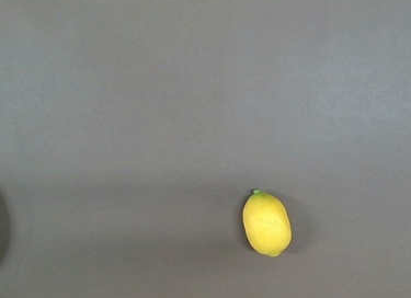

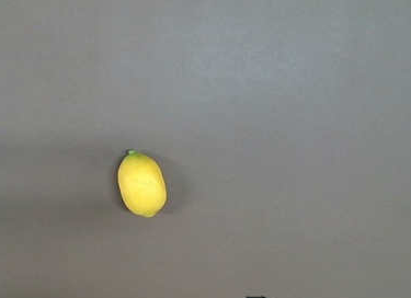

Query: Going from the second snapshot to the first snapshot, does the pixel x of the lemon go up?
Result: Yes
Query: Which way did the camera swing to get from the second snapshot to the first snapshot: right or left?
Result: Left
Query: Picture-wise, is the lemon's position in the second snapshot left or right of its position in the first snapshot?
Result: Left
